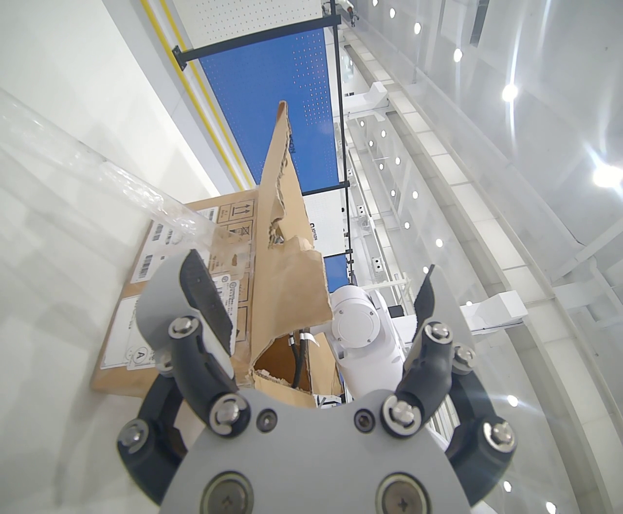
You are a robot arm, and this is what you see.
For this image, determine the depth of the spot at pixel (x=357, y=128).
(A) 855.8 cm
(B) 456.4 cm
A
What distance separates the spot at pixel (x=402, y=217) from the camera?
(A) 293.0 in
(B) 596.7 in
A
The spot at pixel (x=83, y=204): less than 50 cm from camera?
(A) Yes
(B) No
A
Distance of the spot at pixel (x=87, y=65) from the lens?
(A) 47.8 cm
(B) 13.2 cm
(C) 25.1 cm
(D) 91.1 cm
C
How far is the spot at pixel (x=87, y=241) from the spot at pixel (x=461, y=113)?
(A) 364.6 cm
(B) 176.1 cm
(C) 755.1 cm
C
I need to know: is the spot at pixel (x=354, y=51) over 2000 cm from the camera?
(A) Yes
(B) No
B
